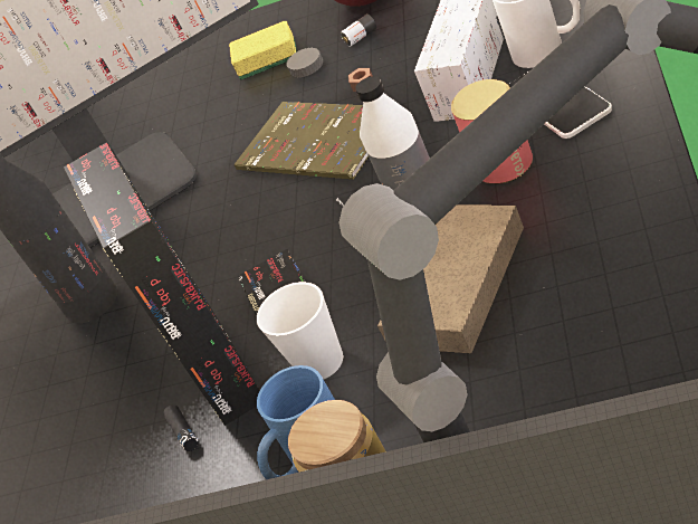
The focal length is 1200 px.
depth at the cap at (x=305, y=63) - 1.8 metres.
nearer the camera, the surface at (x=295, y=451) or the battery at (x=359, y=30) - The surface at (x=295, y=451).
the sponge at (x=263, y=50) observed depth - 1.8 metres.
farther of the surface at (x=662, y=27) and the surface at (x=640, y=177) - The surface at (x=640, y=177).
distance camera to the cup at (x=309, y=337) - 1.3 metres.
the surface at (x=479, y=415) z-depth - 1.2 metres.
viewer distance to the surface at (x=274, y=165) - 1.7 metres.
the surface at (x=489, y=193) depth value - 1.5 metres.
